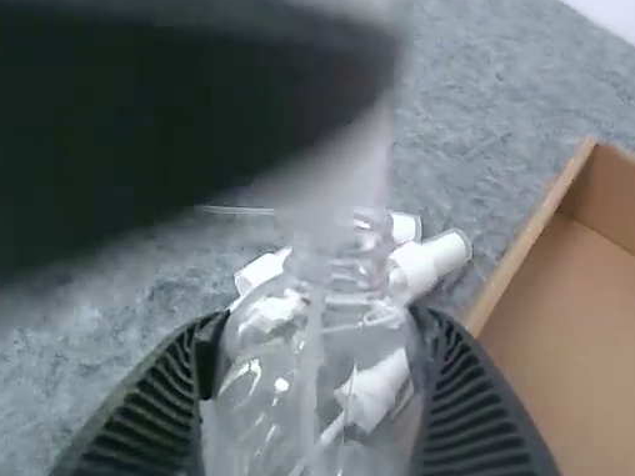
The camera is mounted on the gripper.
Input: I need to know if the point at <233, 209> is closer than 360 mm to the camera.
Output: Yes.
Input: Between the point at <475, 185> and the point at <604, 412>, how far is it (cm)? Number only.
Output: 12.1
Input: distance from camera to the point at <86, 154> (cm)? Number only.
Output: 7.9
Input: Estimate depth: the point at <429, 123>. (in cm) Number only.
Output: 30.7
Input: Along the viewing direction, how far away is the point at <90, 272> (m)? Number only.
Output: 0.239
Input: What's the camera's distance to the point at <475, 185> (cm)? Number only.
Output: 28.8
